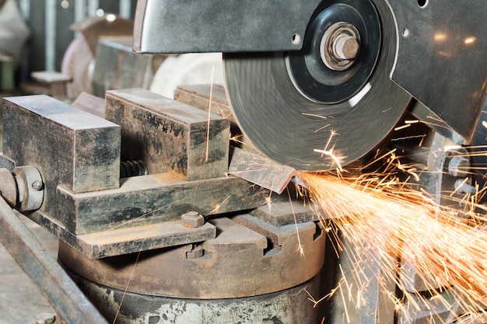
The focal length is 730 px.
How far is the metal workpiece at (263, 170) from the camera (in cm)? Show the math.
Edge pixels: (229, 157), (307, 187)
True size ~ 24.4 cm
Apparent size = sqrt((307 - 229)**2 + (187 - 157)**2) = 84 px
Distance from the camera = focal length * true size / apparent size = 730 * 24.4 / 84 = 212.0 cm
